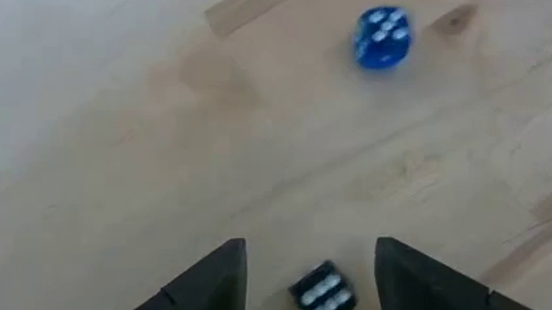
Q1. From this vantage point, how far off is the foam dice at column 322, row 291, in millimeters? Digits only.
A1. 108

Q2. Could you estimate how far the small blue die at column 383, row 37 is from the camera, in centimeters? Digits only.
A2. 12.1

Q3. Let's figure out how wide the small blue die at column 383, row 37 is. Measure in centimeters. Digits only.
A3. 1.7

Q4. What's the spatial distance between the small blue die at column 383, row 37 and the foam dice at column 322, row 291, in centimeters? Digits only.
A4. 7.3

